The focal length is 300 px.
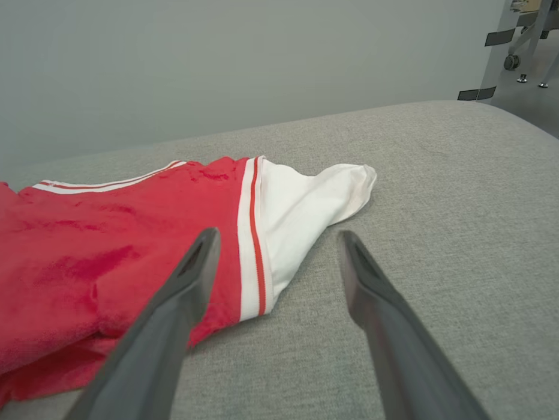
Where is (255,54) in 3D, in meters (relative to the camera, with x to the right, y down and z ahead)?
(-0.040, -0.260, 0.489)

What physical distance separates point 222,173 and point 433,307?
0.19 metres

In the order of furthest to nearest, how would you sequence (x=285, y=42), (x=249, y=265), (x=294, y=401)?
(x=285, y=42)
(x=249, y=265)
(x=294, y=401)

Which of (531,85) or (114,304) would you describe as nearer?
(114,304)

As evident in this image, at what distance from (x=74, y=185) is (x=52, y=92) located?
37.4 centimetres

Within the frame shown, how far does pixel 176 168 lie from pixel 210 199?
6.5 centimetres

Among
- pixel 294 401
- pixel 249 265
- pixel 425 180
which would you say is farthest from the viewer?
pixel 425 180

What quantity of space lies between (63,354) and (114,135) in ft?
1.76

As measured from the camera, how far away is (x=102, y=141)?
0.59m

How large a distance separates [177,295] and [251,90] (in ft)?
1.68

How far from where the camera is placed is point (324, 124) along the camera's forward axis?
359 millimetres

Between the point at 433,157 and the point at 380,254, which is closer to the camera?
the point at 380,254

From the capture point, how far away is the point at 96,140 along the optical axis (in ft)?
1.93

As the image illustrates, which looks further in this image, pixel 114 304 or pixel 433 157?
pixel 433 157

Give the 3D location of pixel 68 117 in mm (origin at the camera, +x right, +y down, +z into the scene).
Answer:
(-416, -183, 553)

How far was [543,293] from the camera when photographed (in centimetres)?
16.2

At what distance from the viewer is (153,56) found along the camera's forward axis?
0.49m

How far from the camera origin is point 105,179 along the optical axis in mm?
299

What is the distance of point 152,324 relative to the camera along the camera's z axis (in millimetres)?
65

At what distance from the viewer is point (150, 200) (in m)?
0.24

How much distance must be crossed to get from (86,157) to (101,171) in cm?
6.7

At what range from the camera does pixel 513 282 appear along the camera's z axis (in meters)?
0.17

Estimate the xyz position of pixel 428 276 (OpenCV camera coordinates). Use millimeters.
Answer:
(88, 40, 176)
